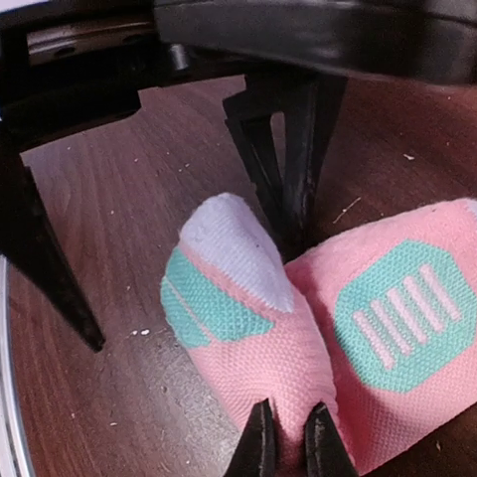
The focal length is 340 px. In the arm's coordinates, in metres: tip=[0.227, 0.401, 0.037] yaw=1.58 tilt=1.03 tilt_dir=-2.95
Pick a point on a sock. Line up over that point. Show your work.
Sock: at (436, 300)
Spot straight below the gripper: (291, 416)
Offset right in the picture ≈ 0.048 m
Offset up in the picture ≈ 0.032 m
Picture right, in the arm's axes = (cos(yaw), sin(yaw)) = (cos(1.58), sin(1.58)) = (-0.009, 1.000)
Picture up, in the arm's axes = (-sin(yaw), cos(yaw)) = (-1.000, -0.009)
Move = offset right × picture right + offset up × picture up = 0.048 × (-0.009, 1.000) + 0.032 × (-1.000, -0.009) = (-0.032, 0.048) m
Goal = tip + move = (0.227, 0.401) + (-0.032, 0.048) = (0.195, 0.449) m
Length of the move = √((-0.032)² + 0.048²) = 0.058 m
Lined up before moving (within 0.02 m)? 0.058 ≥ 0.02, so no
